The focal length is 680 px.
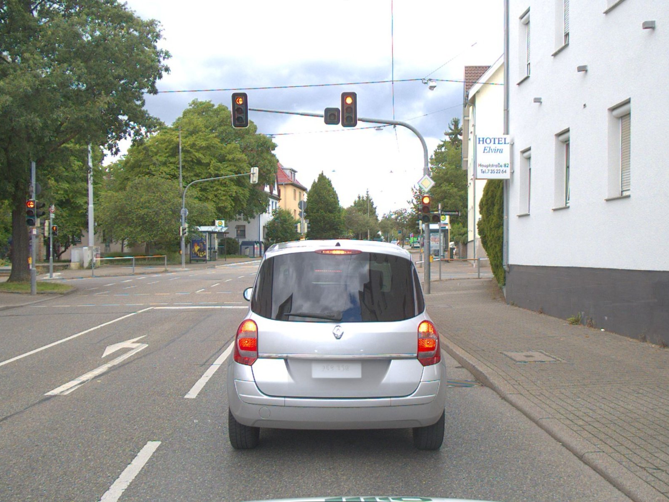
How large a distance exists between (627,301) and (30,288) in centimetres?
2046

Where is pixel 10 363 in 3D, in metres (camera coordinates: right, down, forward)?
(-4.46, 1.47, 9.34)

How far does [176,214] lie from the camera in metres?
49.9

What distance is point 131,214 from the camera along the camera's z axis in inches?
1977

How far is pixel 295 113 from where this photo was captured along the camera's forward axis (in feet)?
70.7

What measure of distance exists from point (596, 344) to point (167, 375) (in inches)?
237

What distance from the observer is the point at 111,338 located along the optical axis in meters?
11.8

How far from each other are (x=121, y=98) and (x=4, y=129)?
15.1 feet

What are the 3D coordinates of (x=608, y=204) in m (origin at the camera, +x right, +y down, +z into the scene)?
(4.52, -0.73, 11.05)

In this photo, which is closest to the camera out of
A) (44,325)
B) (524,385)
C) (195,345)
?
(524,385)

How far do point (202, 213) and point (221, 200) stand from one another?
10192 millimetres

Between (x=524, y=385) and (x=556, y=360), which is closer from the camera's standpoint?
(x=524, y=385)

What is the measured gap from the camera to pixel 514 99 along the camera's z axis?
52.8 ft

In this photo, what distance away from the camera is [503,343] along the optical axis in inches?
397

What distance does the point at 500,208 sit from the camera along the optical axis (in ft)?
56.0

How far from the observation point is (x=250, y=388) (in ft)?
16.0

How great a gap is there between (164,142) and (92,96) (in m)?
39.1

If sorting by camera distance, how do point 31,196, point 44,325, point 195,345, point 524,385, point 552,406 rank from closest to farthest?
point 552,406 < point 524,385 < point 195,345 < point 44,325 < point 31,196

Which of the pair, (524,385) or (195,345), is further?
(195,345)

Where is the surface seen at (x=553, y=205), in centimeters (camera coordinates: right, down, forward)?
(440, -87, 1348)

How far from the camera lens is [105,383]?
7.68m

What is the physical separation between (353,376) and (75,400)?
3459 millimetres

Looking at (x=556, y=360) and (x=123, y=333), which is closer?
(x=556, y=360)
